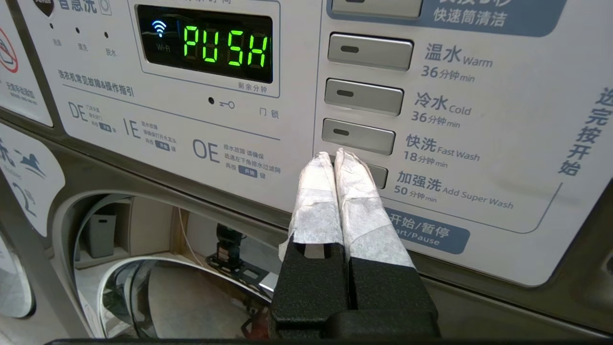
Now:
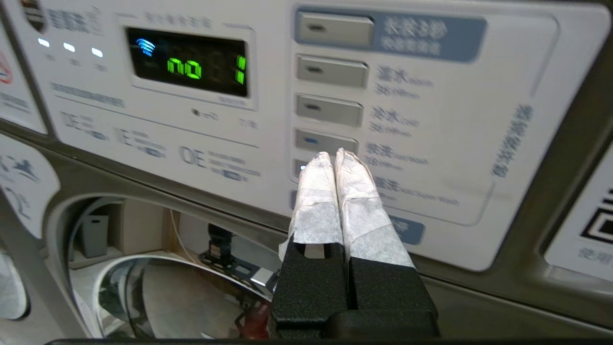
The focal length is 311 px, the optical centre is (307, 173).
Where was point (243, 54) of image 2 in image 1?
[266, 33]
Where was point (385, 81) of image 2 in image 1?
[433, 60]
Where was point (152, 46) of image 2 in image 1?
[164, 26]
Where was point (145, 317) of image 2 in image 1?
[150, 321]
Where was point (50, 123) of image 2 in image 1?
[56, 114]
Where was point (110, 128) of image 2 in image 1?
[118, 119]
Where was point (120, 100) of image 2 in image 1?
[130, 88]
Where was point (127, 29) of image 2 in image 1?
[137, 7]
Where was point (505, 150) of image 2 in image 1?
[580, 144]
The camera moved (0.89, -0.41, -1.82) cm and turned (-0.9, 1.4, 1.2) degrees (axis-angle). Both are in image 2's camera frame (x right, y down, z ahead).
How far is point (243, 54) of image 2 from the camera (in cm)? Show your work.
Match in image 1: (266, 33)
Lens distortion: small
Without the rotation = (266, 33) rotated by (0.9, -1.4, -1.2) degrees = (255, 28)
Disparity in y = 28 - 54 = -26 px
Pixels from centre = 28 - 173 = -145 px
Depth = (focal length * move down - pixels from centre * move ahead) / disparity = (311 * (-0.41) - (-145) * (-1.82)) / (-26) = (-127.51 - 263.9) / (-26) = -391.41 / (-26) = 15.1 cm
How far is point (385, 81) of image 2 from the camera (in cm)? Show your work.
Match in image 1: (433, 60)
Lens distortion: small
Without the rotation = (433, 60) rotated by (0.9, -1.4, -1.2) degrees = (423, 53)
Disparity in x = 423 - 385 = 38 px
Pixels from centre = 423 - 307 = 116 px
Depth = (focal length * move right - pixels from centre * move ahead) / disparity = (311 * 0.89 - 116 * (-1.82)) / 38 = (276.79 - (-211.12)) / 38 = 487.91 / 38 = 12.8 cm
